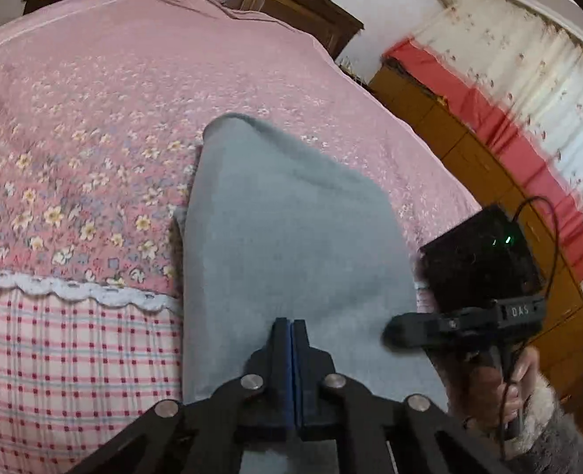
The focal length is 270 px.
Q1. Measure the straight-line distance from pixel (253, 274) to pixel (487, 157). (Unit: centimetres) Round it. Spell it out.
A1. Two hundred twenty-eight centimetres

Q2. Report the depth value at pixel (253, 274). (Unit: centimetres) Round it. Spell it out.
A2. Fourteen centimetres

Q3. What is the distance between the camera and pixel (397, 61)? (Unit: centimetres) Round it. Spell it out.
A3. Two hundred twenty-five centimetres

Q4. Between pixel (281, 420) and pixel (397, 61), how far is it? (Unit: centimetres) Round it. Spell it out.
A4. Three hundred twelve centimetres

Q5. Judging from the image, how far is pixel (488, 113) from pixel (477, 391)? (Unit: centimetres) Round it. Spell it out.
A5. Two hundred fifty-four centimetres

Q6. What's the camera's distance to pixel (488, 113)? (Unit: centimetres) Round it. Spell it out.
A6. One hundred seventy-four centimetres

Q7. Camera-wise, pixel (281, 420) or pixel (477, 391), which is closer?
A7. Pixel (281, 420)

